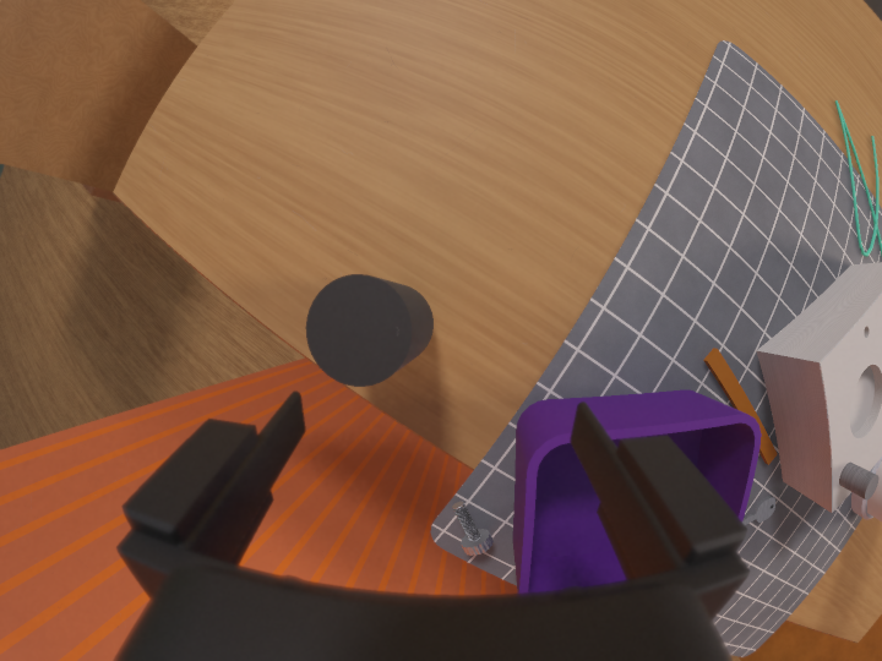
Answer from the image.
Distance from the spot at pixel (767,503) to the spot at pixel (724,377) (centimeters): 12.5cm
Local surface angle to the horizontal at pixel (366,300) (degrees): 0 deg
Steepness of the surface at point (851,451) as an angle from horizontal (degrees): 0 deg
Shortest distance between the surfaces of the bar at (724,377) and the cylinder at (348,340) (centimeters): 16.8cm
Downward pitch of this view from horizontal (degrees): 83 deg
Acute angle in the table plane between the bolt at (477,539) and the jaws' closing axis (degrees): 64 deg
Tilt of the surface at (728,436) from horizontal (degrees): 90 deg
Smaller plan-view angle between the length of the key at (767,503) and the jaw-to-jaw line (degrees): 19 deg
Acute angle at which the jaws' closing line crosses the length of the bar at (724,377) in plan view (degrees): 44 deg
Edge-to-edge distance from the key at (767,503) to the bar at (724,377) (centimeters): 3.3cm
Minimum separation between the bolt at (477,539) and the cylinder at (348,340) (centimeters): 9.0cm
